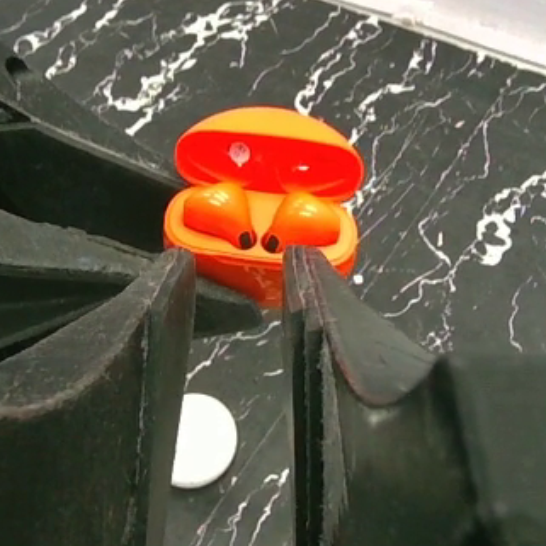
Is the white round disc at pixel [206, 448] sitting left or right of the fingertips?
left
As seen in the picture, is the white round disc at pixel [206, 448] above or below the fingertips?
below
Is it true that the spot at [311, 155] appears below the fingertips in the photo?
no
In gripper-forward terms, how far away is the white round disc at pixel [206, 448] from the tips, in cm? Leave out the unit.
3.7
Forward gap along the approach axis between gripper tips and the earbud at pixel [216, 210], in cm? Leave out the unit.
1.7
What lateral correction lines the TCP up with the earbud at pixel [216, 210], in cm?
left 0.5
